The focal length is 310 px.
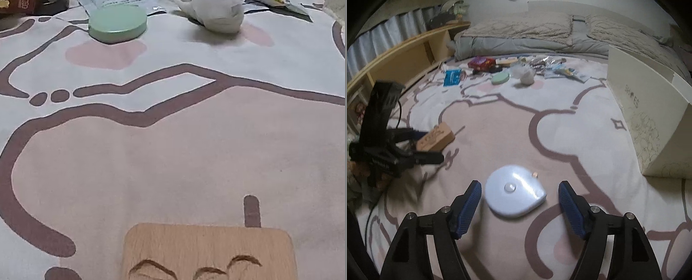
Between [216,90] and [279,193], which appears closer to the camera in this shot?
[279,193]

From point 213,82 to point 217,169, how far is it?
0.075 metres

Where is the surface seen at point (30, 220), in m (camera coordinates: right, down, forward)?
(-0.062, 0.029, 0.119)

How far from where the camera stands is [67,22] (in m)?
0.255

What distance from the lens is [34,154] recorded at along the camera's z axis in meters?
0.145

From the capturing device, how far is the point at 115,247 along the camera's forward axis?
111 mm

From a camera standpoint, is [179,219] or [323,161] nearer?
[179,219]

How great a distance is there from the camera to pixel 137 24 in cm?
23.8

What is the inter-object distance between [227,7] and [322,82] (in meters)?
0.094

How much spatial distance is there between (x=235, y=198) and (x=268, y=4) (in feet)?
0.924

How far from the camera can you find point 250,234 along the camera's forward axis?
102 mm

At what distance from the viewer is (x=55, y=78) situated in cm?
19.4

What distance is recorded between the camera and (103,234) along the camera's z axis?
0.115 m

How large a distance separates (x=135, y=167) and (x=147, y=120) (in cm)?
3.3

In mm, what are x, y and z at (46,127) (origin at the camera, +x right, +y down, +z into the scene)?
(-69, -10, 159)

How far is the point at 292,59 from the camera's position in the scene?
0.236 metres

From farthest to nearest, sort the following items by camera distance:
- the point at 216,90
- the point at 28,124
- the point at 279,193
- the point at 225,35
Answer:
the point at 225,35
the point at 216,90
the point at 28,124
the point at 279,193

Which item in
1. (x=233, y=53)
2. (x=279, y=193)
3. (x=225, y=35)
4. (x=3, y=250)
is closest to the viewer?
(x=3, y=250)

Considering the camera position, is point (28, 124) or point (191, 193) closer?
point (191, 193)

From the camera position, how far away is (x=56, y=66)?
0.205m

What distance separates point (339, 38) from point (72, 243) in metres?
0.326

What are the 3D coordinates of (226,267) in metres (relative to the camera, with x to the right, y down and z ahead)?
(0.017, 0.042, 0.094)

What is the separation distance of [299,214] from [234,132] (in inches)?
2.22
